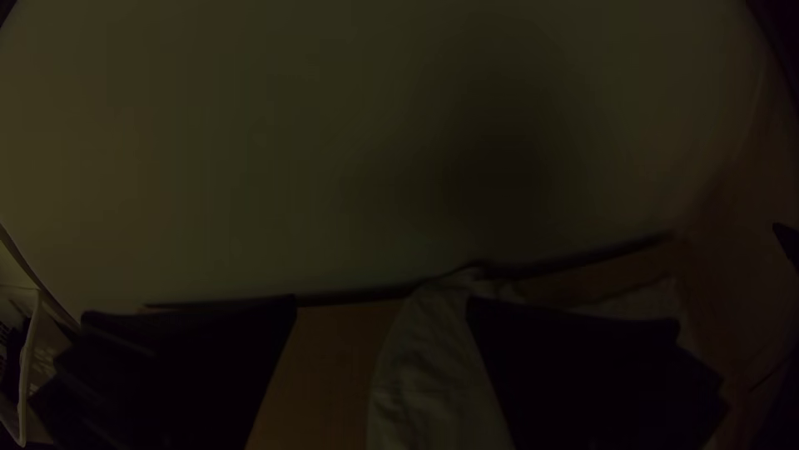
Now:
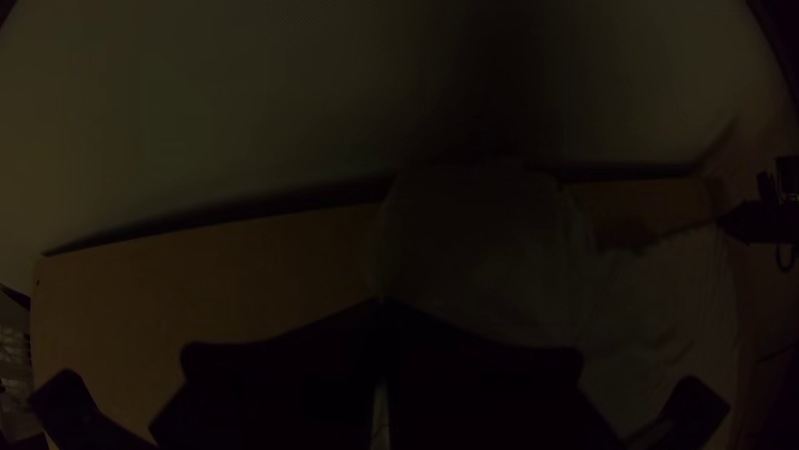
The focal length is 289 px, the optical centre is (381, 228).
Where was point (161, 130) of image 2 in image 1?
[296, 255]
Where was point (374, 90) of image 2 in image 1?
[405, 247]
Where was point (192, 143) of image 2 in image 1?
[311, 264]
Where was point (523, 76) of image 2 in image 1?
[478, 231]
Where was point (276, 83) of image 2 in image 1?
[362, 243]
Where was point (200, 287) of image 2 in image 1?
[305, 340]
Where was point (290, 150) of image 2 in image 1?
[361, 272]
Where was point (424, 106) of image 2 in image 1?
[428, 252]
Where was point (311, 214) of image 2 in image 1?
[369, 305]
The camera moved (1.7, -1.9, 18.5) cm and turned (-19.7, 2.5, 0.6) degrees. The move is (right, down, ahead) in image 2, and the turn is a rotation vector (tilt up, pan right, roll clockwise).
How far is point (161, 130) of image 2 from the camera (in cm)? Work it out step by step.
In image 1: (296, 255)
Lens distortion: too large to triangulate
Estimated depth ≈ 12.5 cm
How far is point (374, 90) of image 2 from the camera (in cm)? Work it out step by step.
In image 1: (405, 247)
Lens distortion: too large to triangulate
Estimated depth ≈ 14.2 cm
